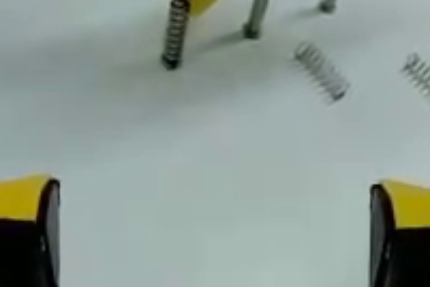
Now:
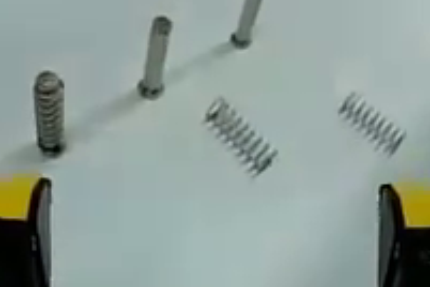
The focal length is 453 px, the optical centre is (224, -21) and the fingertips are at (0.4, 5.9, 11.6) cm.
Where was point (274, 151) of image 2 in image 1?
[348, 85]
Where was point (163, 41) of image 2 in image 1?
out of view
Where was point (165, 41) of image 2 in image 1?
out of view
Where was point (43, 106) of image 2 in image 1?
[174, 19]
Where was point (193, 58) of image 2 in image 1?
[286, 15]
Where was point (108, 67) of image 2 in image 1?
[216, 11]
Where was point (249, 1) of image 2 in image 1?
out of view
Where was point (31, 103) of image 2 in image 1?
[164, 18]
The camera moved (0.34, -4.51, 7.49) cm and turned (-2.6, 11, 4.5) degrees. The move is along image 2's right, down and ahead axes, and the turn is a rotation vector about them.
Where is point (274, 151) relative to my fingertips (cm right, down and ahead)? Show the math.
In image 1: (348, 85)
Lens distortion: large, but it has little effect on this depth
With the camera's turn undone = (348, 85) rotated by (2.6, -11, -4.5) degrees = (264, 54)
Parallax in y = 54 - 151 = -97 px
Pixels from centre = 54 - (-21) = 75 px
Depth = (focal length * move down - pixels from centre * move ahead) / parallax = (453 * (-4.51) - 75 * 7.49) / (-97) = (-2043.03 - 561.75) / (-97) = -2604.78 / (-97) = 26.9 cm
Right of the camera: about 3.1 cm
Down from the camera: about 10.8 cm
From the fingertips = (right, down, depth) - fingertips = (3.1, 10.8, 26.9) - (0.4, 5.9, 11.6) = (2.7, 4.9, 15.3) cm
Between the fingers? no
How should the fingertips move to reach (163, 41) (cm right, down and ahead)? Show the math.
In image 1: out of view, so can't triangulate
Depth by eye: about 25.9 cm
Right of the camera = (x - centre x) * depth / focal length = (163 - 224) * 25.9 / 453 = -3.5 cm
Down from the camera = (y - centre y) * depth / focal length = (41 - (-21)) * 25.9 / 453 = 3.5 cm
From the fingertips = (right, down, depth) - fingertips = (-3.5, 3.5, 25.9) - (0.4, 5.9, 11.6) = (-3.9, -2.4, 14.3) cm
Between the fingers? no
